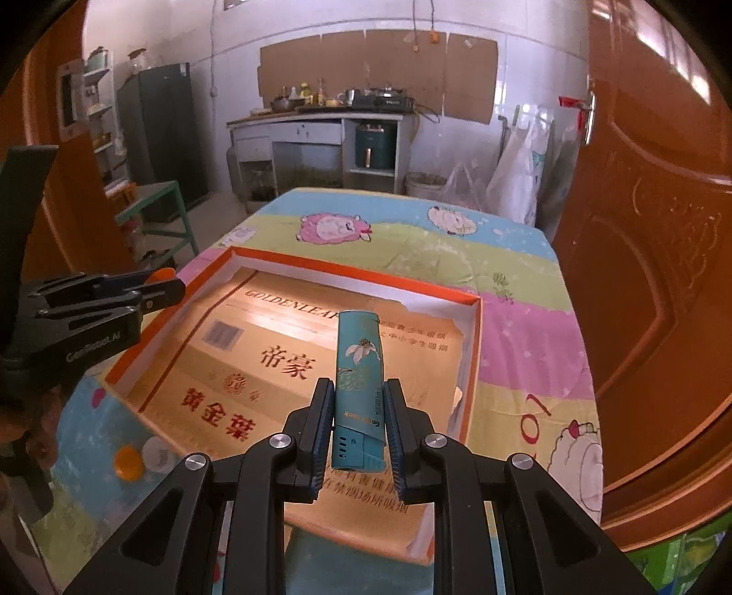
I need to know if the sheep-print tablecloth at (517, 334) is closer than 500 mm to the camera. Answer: yes
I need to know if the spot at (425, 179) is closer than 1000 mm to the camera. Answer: no
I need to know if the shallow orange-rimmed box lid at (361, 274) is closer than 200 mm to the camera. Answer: no
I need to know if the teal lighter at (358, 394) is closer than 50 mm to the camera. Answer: no
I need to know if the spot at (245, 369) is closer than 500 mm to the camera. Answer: yes
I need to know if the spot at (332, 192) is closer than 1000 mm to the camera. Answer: yes
